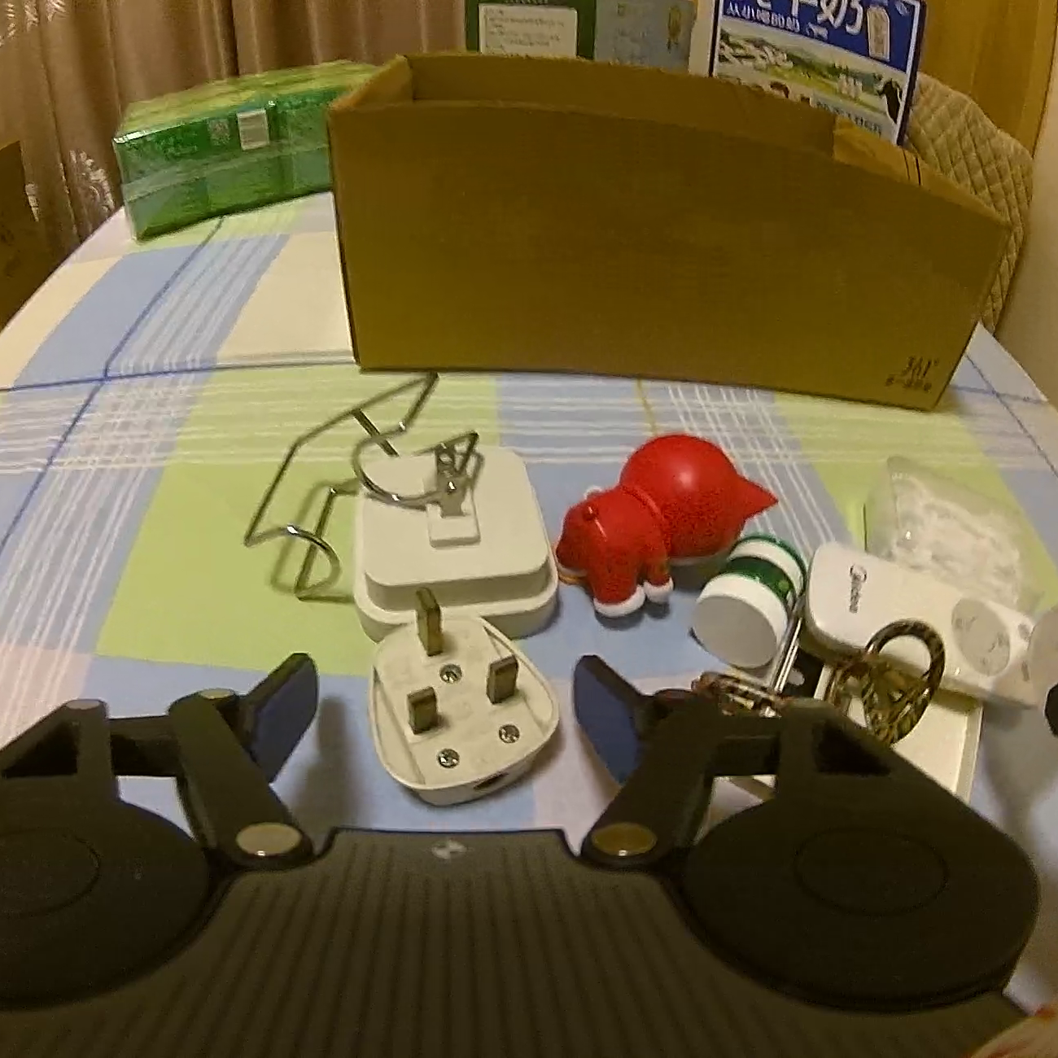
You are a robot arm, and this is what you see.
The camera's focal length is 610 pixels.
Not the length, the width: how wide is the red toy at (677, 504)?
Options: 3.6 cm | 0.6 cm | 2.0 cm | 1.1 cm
3.6 cm
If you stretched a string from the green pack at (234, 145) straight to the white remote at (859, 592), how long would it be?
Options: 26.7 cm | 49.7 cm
49.7 cm
